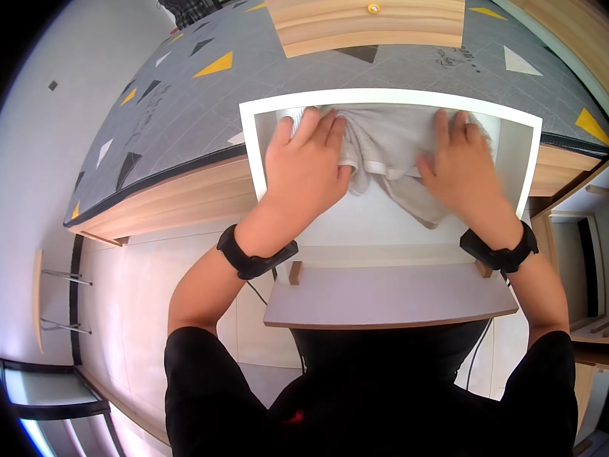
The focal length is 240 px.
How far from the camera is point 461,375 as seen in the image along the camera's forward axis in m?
0.373

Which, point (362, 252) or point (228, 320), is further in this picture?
point (228, 320)

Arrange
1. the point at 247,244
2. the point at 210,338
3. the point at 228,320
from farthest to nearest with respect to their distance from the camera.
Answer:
the point at 228,320 → the point at 210,338 → the point at 247,244

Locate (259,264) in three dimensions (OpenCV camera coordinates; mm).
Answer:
(-50, 39, 255)

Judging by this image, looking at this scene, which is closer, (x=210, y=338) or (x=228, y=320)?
(x=210, y=338)

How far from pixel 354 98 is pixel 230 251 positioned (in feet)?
0.673

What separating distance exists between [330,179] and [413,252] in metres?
0.198

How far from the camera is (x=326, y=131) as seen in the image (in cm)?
25.9

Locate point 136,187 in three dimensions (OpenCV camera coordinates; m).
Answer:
(-0.382, -0.098, 0.425)

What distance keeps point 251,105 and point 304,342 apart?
0.464 m

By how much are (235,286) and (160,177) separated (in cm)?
30.2

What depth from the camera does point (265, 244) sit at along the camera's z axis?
0.239 m

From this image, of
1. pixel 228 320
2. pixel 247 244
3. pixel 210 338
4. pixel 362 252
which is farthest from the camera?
pixel 228 320

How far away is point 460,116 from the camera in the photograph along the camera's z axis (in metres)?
0.237

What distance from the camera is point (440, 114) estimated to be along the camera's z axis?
0.809 feet

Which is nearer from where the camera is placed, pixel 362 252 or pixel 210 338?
pixel 210 338

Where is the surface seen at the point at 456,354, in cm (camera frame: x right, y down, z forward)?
(31.0, 26.0, 35.9)

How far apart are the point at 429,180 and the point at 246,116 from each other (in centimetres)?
22.1

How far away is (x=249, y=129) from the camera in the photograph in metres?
0.242

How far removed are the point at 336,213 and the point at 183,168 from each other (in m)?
0.293

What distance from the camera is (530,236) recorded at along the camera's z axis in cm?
16.2

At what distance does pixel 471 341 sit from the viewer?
0.359 m

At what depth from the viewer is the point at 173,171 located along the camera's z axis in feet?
1.284
